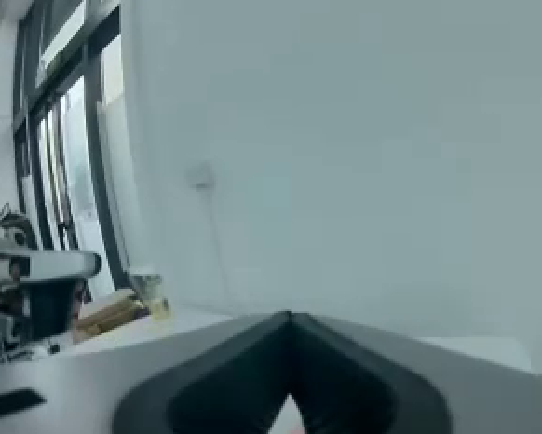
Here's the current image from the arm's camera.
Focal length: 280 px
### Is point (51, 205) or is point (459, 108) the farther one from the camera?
point (51, 205)

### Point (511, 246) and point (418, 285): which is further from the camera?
point (418, 285)

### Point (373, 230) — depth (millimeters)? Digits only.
695

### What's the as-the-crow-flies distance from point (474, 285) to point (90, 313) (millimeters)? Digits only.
1371

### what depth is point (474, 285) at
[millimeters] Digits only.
589

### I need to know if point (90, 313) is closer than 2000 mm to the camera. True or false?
True.

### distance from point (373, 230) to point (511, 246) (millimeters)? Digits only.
341

